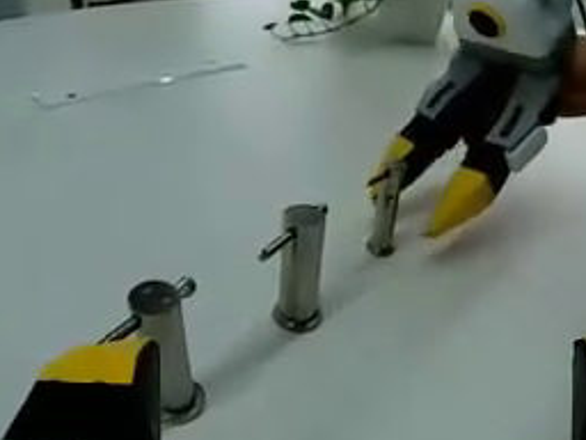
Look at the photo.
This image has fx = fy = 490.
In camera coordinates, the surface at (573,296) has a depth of 0.269 m.
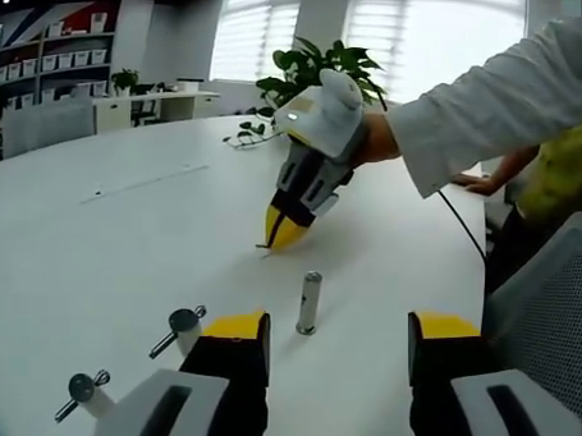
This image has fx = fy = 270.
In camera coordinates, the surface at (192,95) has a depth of 2.803 m.
